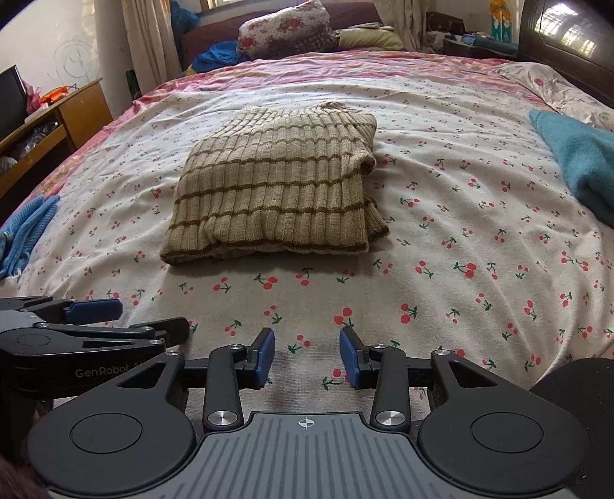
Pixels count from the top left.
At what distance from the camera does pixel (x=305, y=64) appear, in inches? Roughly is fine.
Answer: 32
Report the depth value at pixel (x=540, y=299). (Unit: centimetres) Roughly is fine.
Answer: 17
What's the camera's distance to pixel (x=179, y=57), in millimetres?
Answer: 1777
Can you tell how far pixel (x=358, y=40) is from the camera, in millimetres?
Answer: 1299
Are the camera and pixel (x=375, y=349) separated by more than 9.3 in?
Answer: no
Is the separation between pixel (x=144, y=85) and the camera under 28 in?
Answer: no
